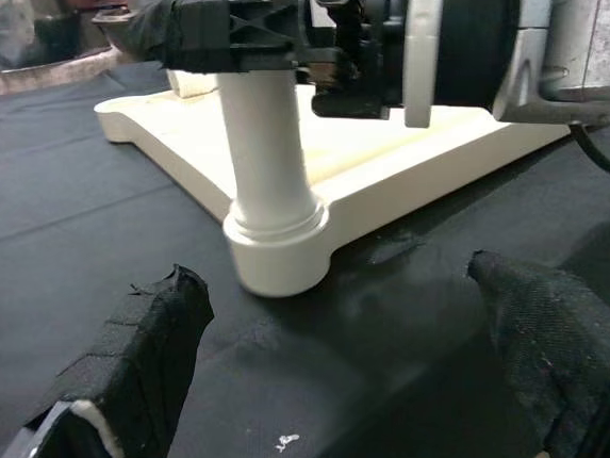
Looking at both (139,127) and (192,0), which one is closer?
(192,0)

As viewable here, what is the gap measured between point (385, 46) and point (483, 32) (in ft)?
0.098

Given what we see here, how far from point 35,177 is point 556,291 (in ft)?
1.472

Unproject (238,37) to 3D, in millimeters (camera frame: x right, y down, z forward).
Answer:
(-21, -61, 139)

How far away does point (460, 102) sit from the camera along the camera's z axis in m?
0.149

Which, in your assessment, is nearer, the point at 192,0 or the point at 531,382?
the point at 531,382

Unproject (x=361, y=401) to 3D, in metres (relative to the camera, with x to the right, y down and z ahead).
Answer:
(0.023, 0.069, 0.173)

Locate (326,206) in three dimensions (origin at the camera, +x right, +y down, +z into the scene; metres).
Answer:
(0.011, -0.012, 0.232)

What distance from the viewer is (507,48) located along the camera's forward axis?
0.435 ft

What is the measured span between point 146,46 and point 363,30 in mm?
79

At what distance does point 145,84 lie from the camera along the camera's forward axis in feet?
2.313

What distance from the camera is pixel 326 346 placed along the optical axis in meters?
0.201

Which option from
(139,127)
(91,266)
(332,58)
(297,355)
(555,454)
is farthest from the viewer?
(139,127)

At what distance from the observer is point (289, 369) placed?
7.54 inches

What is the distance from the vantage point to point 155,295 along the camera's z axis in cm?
8.4

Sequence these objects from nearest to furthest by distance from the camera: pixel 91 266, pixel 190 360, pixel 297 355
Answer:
pixel 190 360
pixel 297 355
pixel 91 266

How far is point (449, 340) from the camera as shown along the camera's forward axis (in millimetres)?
195

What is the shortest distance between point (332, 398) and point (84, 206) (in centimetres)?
26.9

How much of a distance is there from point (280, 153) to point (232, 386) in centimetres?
10.3

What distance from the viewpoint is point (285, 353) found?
7.86 inches

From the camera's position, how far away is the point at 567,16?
0.403ft

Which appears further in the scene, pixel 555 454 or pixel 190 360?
pixel 190 360

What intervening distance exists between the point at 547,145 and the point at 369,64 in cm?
29.2
